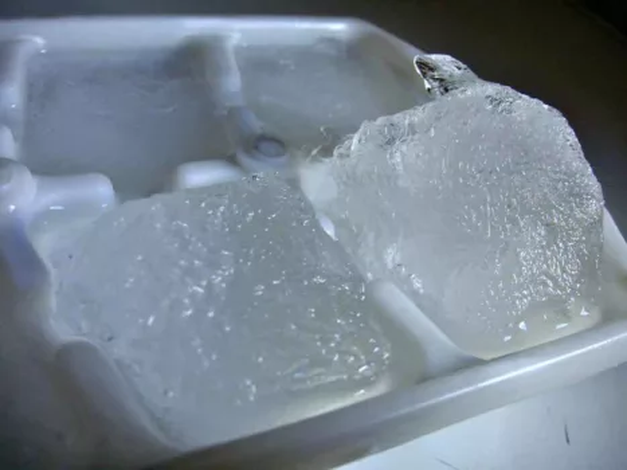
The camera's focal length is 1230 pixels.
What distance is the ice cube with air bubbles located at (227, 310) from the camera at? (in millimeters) 128 millimeters
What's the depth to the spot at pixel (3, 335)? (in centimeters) 12.2 centimeters
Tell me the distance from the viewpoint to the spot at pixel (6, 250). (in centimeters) 12.9 centimeters
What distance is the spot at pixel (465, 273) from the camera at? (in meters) 0.141 meters
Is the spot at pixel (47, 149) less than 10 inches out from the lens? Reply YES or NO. YES
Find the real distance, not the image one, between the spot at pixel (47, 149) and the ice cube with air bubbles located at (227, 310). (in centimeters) 3.7 centimeters
